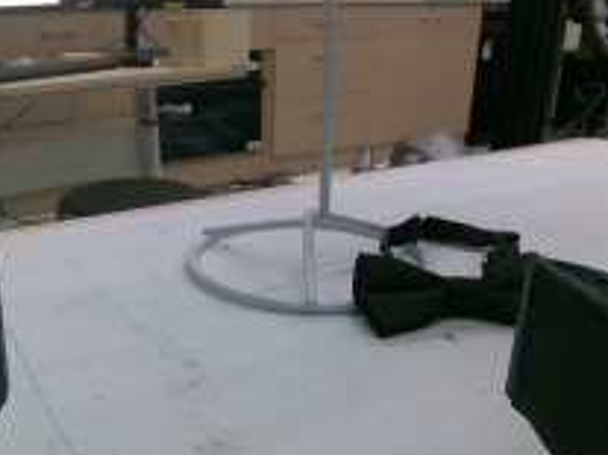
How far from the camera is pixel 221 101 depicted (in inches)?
117.04

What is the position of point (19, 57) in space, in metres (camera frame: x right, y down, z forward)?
(-1.087, -0.655, 2.321)

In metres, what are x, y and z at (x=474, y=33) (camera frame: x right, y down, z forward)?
(0.890, -1.039, 3.688)

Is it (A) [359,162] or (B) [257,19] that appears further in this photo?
(A) [359,162]

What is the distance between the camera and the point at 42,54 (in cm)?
237.0

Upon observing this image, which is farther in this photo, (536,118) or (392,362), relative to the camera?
(536,118)

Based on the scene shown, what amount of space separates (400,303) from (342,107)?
311.6cm

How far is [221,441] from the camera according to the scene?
0.211 m

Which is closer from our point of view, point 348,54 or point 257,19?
point 257,19

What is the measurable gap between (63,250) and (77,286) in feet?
0.194

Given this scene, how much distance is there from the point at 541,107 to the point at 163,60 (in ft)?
5.868

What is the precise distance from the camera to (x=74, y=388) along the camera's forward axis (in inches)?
9.26

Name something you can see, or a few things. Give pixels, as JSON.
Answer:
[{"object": "bow tie", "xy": [436, 286]}]

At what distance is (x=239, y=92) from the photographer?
3.009 m

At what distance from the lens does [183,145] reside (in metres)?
2.919

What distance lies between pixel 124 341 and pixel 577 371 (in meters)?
0.219

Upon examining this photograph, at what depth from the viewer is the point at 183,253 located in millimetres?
381

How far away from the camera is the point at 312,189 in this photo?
525 mm
